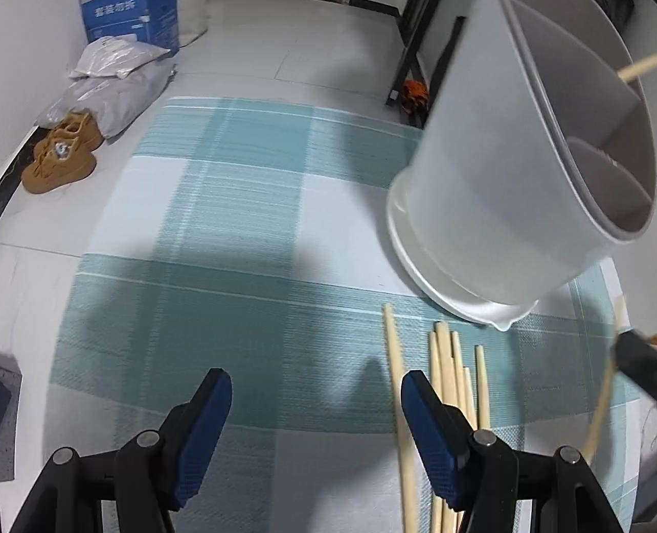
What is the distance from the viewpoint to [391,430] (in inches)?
5.10

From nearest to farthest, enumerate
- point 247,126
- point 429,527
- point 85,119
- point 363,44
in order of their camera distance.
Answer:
point 429,527 < point 247,126 < point 85,119 < point 363,44

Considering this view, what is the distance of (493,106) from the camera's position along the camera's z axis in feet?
0.274

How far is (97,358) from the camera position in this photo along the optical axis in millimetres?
114

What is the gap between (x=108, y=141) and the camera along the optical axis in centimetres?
70.0

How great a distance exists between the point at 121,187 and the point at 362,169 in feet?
0.508

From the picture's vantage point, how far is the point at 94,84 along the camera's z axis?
649mm

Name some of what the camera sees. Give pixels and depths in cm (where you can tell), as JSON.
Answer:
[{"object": "white divided utensil holder", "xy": [510, 191], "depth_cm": 9.3}, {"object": "teal checked tablecloth", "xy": [234, 267], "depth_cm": 15.1}, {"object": "blue carton", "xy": [132, 17]}]

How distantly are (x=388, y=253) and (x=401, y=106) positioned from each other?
98.0 centimetres

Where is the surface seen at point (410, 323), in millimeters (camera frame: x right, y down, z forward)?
(43, 29, 158)

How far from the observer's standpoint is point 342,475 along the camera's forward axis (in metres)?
0.116

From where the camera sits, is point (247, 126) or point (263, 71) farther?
point (263, 71)

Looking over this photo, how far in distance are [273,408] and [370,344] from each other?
0.055m

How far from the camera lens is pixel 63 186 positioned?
0.607 metres

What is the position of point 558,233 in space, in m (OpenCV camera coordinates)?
(0.080, -0.014, 0.088)

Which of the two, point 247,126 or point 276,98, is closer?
point 247,126

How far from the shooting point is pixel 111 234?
5.67 inches

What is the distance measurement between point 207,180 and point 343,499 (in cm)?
18.3
